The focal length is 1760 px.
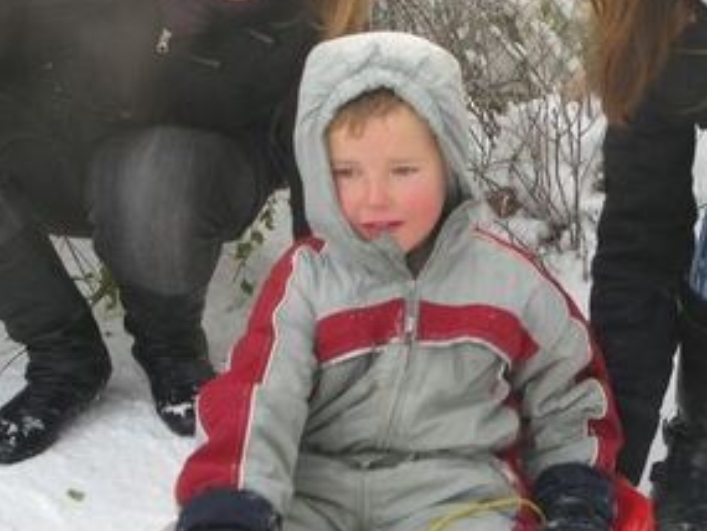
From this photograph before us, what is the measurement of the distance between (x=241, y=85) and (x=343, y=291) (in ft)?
2.33

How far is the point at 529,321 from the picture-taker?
2.30 metres

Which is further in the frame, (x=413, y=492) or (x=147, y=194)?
(x=147, y=194)

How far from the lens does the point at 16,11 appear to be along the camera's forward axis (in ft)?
9.65

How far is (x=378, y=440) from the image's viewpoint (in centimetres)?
228

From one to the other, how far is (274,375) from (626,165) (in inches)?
27.2

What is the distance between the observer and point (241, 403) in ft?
7.21

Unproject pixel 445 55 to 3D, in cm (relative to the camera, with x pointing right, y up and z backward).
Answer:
(12, 27, -229)

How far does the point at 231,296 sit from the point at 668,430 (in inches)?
44.4

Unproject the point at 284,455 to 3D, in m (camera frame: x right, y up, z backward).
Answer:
(-0.09, -0.23, -2.19)

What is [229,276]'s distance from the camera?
3.53m

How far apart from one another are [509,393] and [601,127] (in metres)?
1.29

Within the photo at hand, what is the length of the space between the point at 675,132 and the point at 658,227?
0.47 ft

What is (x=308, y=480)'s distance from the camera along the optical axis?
7.47 ft

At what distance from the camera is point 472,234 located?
7.59 ft

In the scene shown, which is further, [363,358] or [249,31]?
[249,31]

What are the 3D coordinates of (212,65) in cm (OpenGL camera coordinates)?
(-23, 32, -287)

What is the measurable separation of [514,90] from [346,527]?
4.66 ft

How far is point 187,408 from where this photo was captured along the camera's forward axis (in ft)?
9.71

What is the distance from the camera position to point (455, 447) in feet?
7.43

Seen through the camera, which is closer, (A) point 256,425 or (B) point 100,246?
(A) point 256,425
